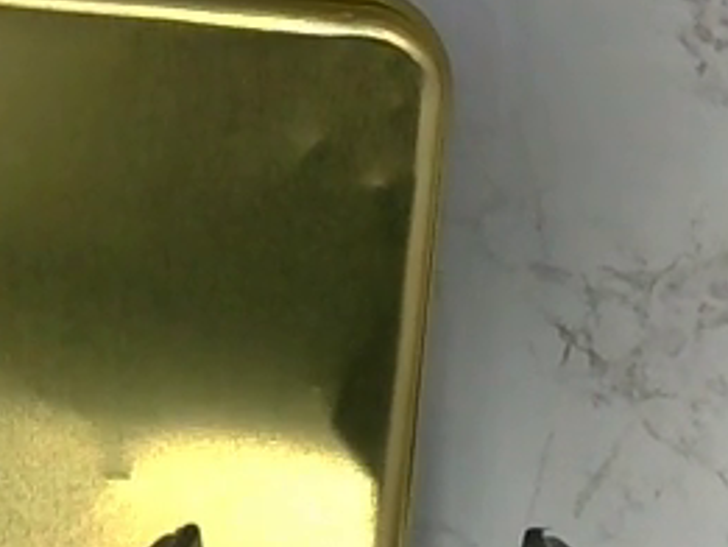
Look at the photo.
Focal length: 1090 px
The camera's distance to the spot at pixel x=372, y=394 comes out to 181 mm.
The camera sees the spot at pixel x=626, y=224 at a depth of 171 mm.
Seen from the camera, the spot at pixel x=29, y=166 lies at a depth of 191 mm.
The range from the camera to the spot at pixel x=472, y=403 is 179 mm.
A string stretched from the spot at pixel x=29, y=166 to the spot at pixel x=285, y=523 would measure 76 mm.
